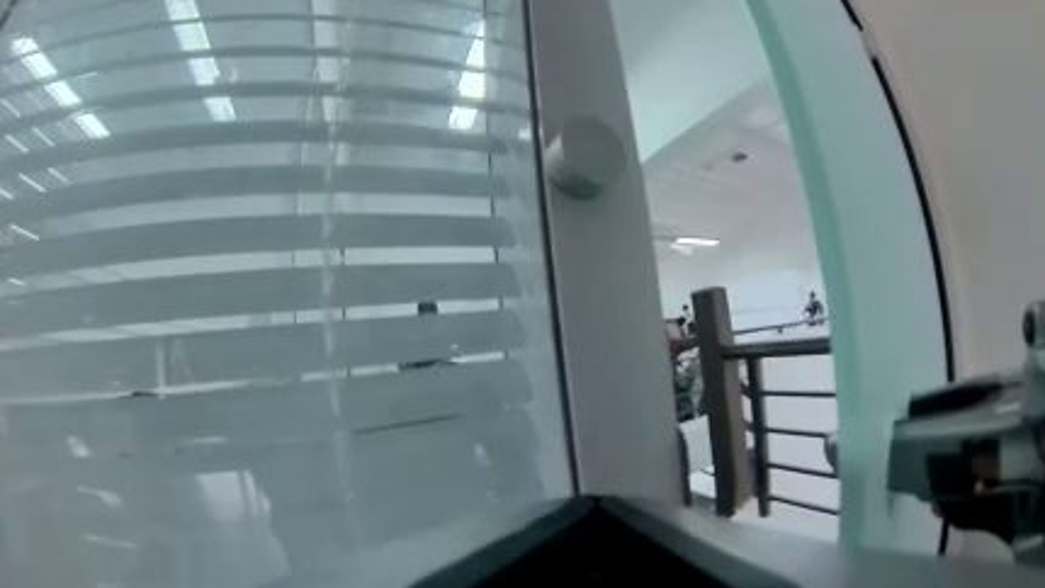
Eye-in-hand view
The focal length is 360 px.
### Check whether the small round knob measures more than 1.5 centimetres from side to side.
yes

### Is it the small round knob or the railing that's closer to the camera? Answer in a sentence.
The small round knob is nearer.

